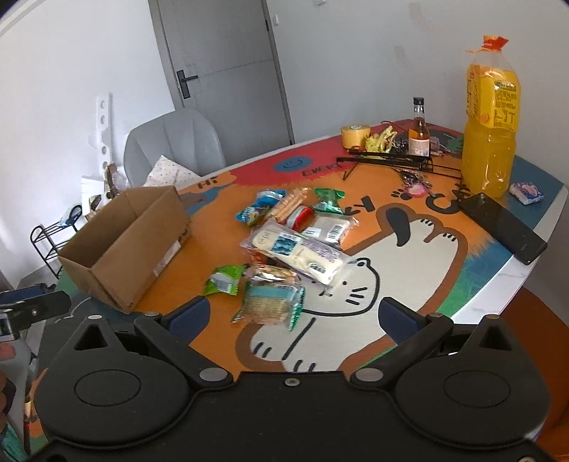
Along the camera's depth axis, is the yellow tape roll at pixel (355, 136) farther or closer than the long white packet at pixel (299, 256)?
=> farther
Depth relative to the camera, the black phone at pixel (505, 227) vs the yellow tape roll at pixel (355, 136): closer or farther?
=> closer
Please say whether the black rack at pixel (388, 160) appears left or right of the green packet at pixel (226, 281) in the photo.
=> right
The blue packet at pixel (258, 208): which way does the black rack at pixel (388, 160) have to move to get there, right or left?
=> left
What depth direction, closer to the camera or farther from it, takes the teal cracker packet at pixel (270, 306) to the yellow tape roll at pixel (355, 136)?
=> farther
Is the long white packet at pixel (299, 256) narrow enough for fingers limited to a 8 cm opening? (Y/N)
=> Y
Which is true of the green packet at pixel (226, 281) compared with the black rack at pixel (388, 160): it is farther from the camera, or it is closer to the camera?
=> closer
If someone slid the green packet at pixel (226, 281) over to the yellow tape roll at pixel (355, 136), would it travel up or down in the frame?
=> up
